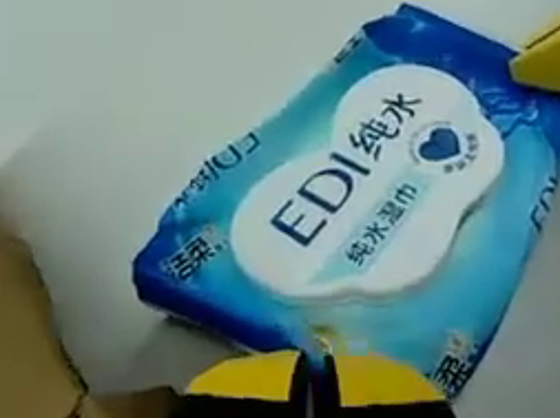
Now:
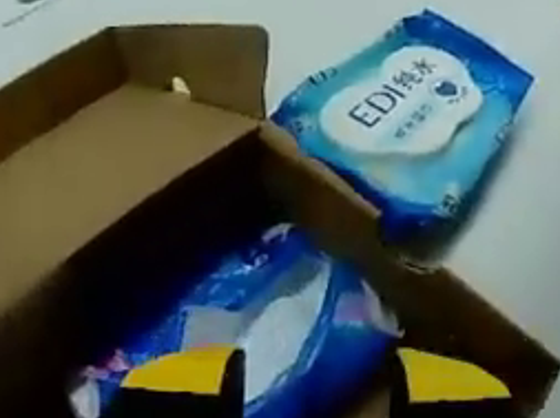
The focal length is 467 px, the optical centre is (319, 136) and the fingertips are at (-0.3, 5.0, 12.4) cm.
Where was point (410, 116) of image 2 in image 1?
[377, 212]
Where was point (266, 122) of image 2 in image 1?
[85, 398]
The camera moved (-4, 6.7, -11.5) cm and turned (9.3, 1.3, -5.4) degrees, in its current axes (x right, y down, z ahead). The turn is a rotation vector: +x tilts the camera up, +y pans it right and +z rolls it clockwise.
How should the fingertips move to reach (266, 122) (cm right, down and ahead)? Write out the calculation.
Match in image 1: (85, 398)
Lens distortion: too large to triangulate
Estimated depth ≈ 18.9 cm
Right of the camera = (x - centre x) · depth / focal length = (266 - 319) · 18.9 / 467 = -2.1 cm
Down from the camera = (y - centre y) · depth / focal length = (122 - 136) · 18.9 / 467 = -0.6 cm
From the fingertips = (right, down, depth) - fingertips = (-2.1, -0.6, 18.9) - (-0.3, 5.0, 12.4) = (-1.8, -5.6, 6.5) cm
Between the fingers? no
